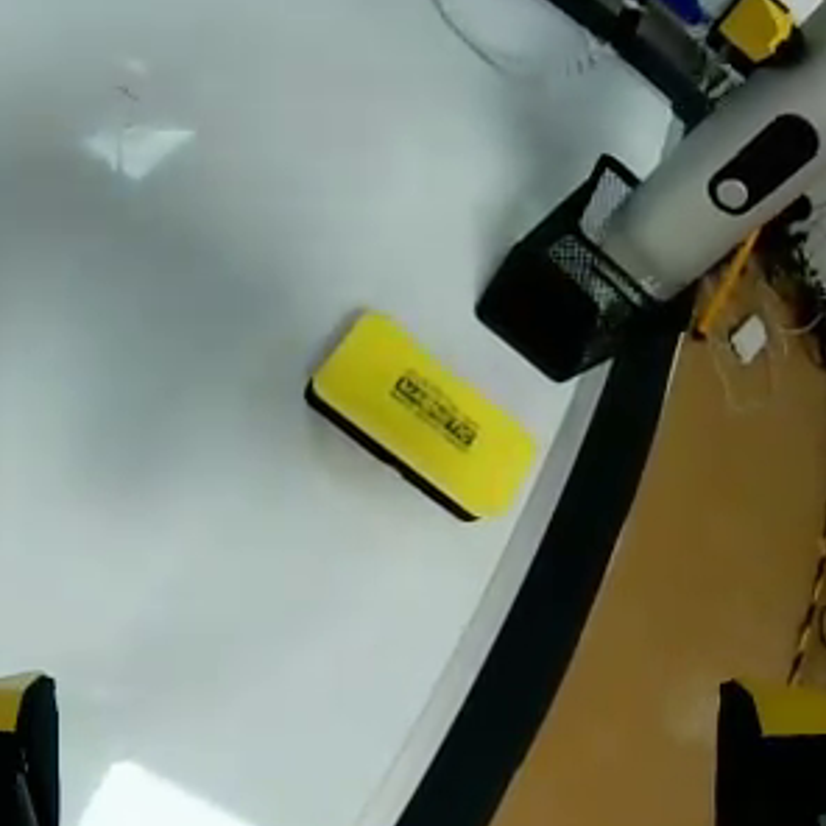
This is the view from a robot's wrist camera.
How long is the yellow eraser at (419, 419) from one end to the other (centimeters)? No need to be exact.

11

